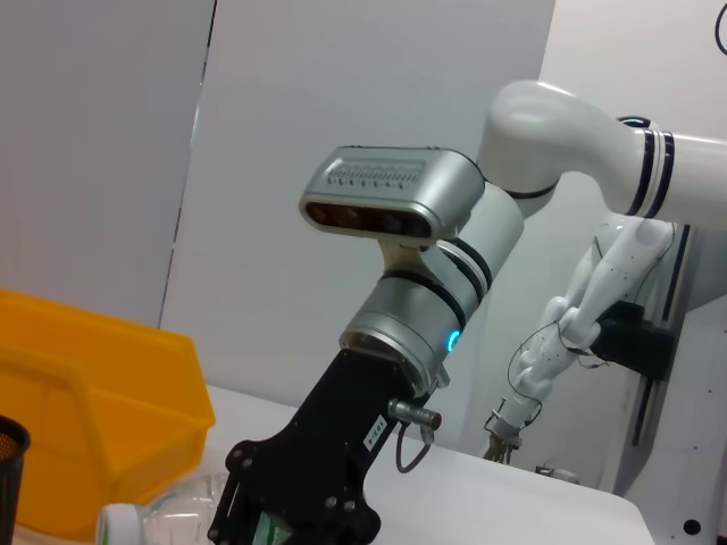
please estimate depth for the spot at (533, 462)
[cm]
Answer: ~250.5 centimetres
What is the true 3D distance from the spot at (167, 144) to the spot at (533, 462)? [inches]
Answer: ~81.4 inches
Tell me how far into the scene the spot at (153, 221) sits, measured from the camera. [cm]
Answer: ~83.0 centimetres
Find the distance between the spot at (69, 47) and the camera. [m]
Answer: ~0.745 metres
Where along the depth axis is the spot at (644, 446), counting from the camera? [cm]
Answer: ~201.3 centimetres
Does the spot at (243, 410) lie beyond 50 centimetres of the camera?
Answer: yes
